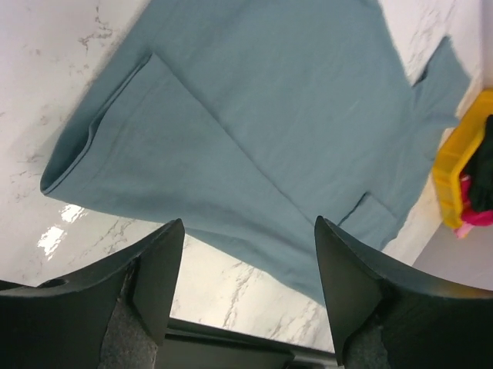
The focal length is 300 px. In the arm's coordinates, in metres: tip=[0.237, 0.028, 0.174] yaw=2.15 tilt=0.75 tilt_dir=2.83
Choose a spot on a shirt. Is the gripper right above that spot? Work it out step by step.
Shirt: at (270, 114)
Spot straight below the gripper: (141, 143)
Error right in the picture ~ 0.149 m
Error up in the picture ~ 0.007 m
Picture right, in the arm's axes = (cos(yaw), sin(yaw)) = (cos(2.15), sin(2.15)) = (-0.547, 0.837)
Picture up, in the arm's axes = (-sin(yaw), cos(yaw)) = (-0.837, -0.547)
Move = error right * picture right + error up * picture up = 0.149 * (-0.547, 0.837) + 0.007 * (-0.837, -0.547) = (-0.087, 0.121) m
Target = tip + move = (0.237, 0.028) + (-0.087, 0.121) = (0.150, 0.149) m
Distance to move = sqrt((-0.087)**2 + 0.121**2) = 0.149 m
Lined up (within 0.02 m)? 0.149 >= 0.02, so no
